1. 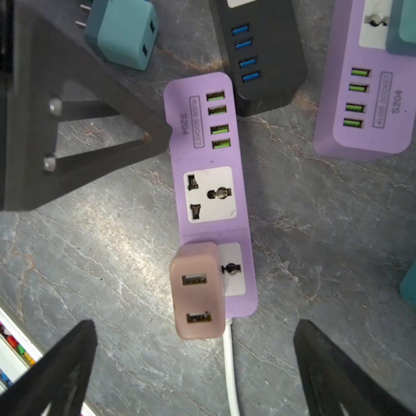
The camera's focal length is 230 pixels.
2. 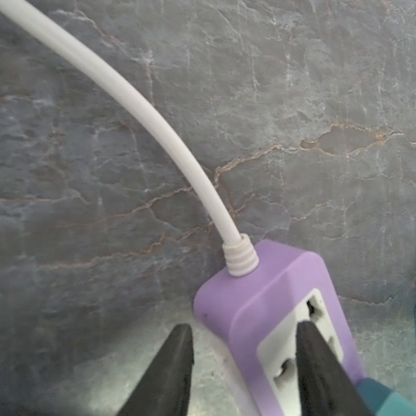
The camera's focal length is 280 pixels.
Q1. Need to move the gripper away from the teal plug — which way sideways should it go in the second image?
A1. left

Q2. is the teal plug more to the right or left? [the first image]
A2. left

